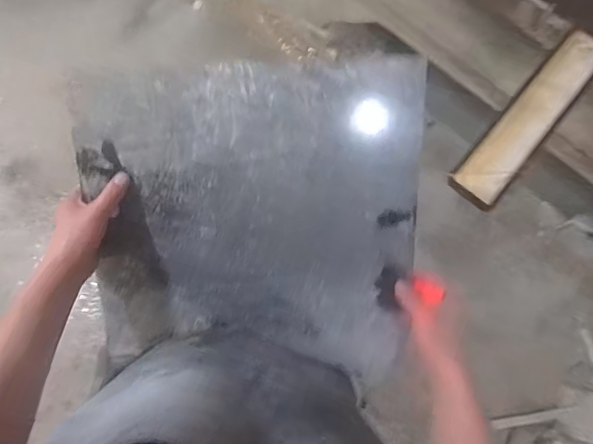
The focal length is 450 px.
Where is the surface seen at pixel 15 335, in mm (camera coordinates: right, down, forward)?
(-282, 114, 441)

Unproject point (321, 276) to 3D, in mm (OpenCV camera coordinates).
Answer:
(32, 72, 594)

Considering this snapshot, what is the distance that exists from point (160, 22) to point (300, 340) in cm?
152.9

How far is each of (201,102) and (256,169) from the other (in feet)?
0.33

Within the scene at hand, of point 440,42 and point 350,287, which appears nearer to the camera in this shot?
point 350,287

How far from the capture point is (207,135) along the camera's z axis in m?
0.53

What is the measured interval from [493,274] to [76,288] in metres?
1.37

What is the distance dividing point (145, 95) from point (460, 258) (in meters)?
1.35

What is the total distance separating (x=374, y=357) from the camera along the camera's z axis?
2.067 ft

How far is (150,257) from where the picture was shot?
58.2 centimetres

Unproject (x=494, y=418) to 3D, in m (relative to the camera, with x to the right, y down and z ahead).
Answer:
(0.623, 0.621, 1.435)

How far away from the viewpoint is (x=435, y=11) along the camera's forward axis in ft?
4.00

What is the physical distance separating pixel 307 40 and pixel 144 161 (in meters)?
1.37

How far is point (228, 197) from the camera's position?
0.56 meters

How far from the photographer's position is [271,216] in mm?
564

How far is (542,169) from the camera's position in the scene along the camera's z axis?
5.017 feet

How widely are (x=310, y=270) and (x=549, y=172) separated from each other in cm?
127.3

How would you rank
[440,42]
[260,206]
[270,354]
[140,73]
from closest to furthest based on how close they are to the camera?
[270,354] < [140,73] < [260,206] < [440,42]

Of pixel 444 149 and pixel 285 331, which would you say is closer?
pixel 285 331

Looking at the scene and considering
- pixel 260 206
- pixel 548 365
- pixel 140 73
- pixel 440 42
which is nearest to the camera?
pixel 140 73

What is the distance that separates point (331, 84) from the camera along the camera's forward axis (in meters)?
0.52

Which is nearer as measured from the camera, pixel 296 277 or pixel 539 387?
pixel 296 277

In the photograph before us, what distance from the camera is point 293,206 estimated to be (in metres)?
0.56
